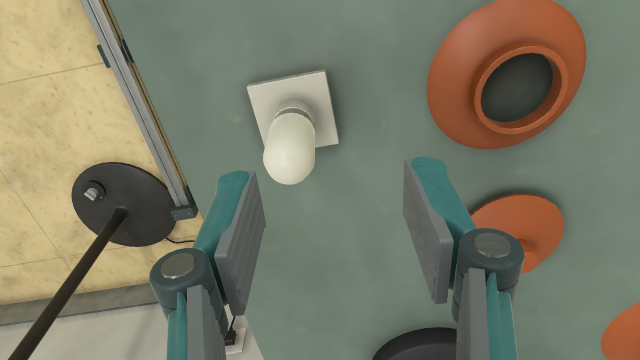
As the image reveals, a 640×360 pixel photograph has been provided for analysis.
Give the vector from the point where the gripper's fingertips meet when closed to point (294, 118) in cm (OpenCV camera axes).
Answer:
(-1.8, -4.5, 8.7)

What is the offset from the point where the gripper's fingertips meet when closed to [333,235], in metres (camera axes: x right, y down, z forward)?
(0.006, 0.033, 0.183)

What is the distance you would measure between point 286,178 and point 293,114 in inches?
1.73

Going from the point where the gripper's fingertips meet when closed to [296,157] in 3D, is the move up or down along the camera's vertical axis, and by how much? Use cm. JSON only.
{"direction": "up", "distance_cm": 2.2}

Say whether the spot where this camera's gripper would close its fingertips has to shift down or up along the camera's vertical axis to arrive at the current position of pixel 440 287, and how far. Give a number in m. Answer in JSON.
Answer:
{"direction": "down", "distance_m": 0.018}

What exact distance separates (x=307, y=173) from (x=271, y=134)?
0.030m

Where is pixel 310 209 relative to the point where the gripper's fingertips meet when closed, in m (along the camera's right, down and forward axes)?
(-0.011, 0.011, 0.170)

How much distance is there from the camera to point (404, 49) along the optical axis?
0.244 metres

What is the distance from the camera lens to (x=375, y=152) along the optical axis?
28.0cm

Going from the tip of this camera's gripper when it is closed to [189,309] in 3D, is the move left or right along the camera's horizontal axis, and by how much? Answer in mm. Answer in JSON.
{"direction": "left", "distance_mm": 34}

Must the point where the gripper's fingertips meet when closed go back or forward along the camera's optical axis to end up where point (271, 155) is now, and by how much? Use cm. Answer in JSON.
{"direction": "forward", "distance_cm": 6.5}

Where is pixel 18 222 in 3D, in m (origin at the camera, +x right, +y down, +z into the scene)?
(-0.999, 0.141, 1.335)

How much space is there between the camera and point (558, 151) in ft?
0.920

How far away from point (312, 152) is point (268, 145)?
23 millimetres

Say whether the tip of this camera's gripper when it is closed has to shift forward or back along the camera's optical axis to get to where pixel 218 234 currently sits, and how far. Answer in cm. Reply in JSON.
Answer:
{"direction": "back", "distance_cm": 2.4}

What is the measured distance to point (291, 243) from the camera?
12.72 inches

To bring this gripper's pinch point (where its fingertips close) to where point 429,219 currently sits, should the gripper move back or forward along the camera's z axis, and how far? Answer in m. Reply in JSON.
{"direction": "back", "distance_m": 0.025}

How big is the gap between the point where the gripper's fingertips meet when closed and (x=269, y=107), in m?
0.139

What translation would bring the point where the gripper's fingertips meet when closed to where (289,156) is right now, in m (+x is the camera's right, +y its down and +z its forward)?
(-0.019, -0.023, 0.063)

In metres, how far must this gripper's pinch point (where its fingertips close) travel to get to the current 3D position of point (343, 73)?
0.140
